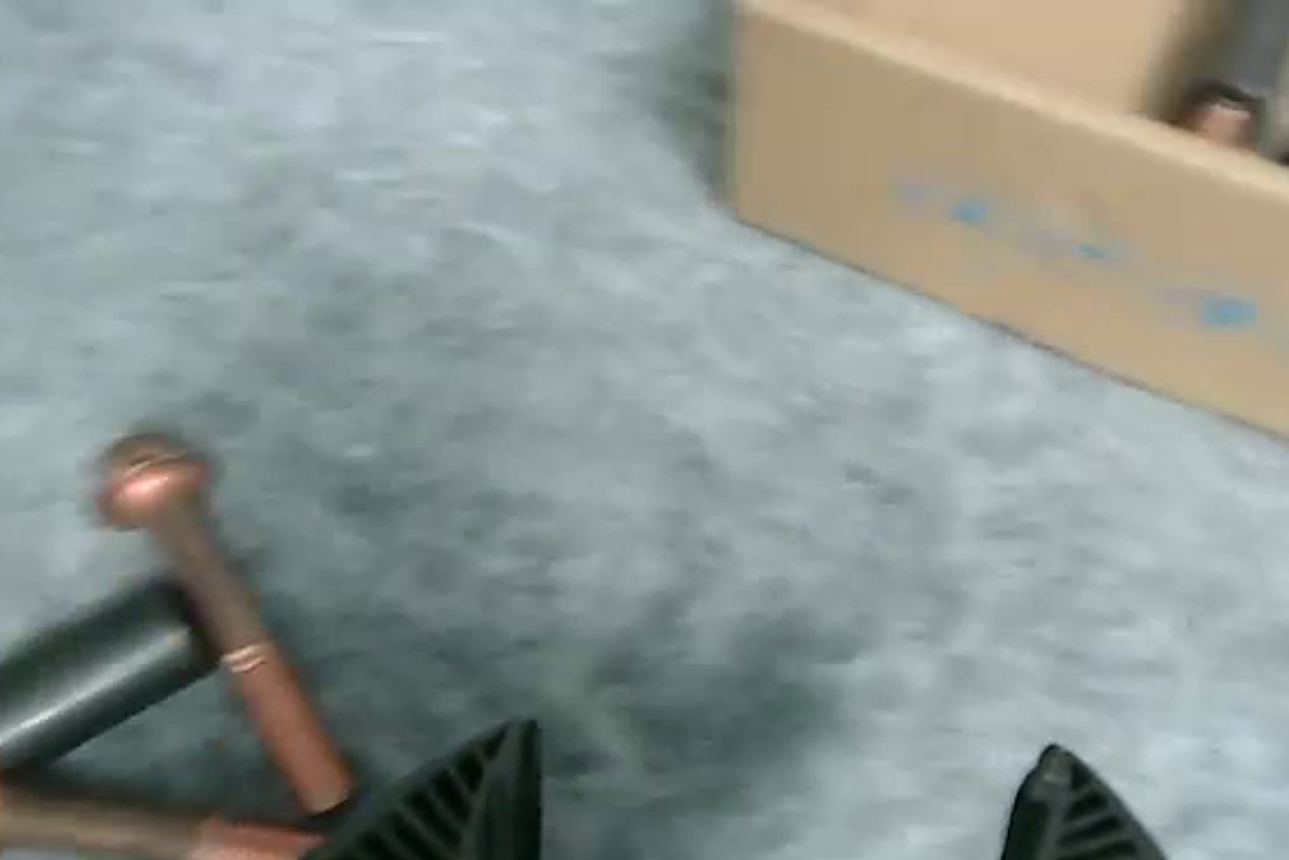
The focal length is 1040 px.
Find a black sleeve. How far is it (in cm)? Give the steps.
Position in the image: (86, 669)
Edge pixels: (53, 625), (110, 728)
Span in pixels = √((110 - 53)² + (728 - 625)²) = 118 px
Real span ≈ 1.9 cm
Depth = focal length · real span / span in pixels = 1040 · 1.9 / 118 = 16.7 cm
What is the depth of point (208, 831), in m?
0.159
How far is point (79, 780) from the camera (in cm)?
17.0
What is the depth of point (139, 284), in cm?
20.7
